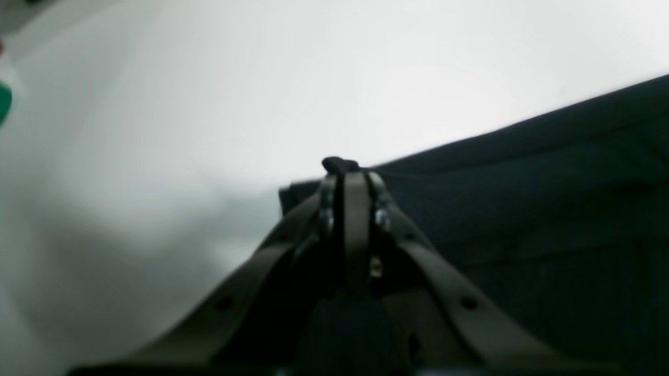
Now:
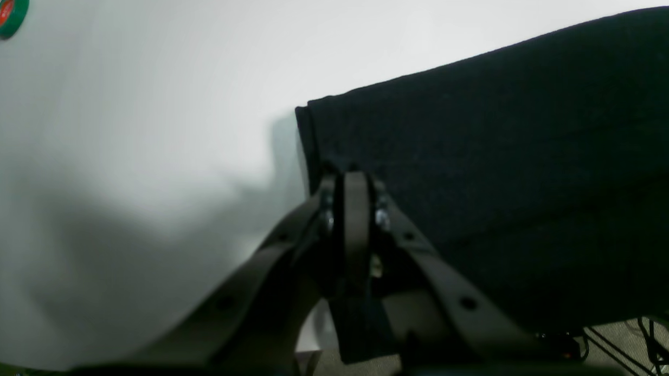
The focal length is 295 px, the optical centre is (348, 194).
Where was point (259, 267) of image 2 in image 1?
on the gripper
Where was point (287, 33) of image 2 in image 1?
[253, 157]
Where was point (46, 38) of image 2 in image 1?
[20, 141]
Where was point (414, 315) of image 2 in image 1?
on the gripper
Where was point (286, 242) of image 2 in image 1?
on the gripper
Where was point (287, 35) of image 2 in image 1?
[253, 159]
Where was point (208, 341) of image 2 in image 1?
on the gripper
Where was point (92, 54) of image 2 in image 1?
[63, 162]
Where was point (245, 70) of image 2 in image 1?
[211, 189]
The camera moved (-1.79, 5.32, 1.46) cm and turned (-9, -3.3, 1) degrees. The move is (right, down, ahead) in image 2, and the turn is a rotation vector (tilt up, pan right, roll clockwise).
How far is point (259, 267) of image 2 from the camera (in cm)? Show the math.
In image 1: it moves with the camera, so can't triangulate
Depth by eye ≈ 7.3 cm
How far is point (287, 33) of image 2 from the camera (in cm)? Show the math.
In image 1: (253, 157)
Lens distortion: small
Corrected for the turn = (253, 157) rotated by (9, 3.3, -1) degrees = (268, 111)
Disparity in y = 111 − 33 = 78 px
Pixels from centre = 111 − 194 = -83 px
Depth = (focal length × move down − pixels from centre × move ahead) ÷ disparity = (295 × 5.32 − (-83) × 1.46) ÷ 78 = (1569.4 − (-121.18)) ÷ 78 = 1690.58 ÷ 78 = 21.7 cm
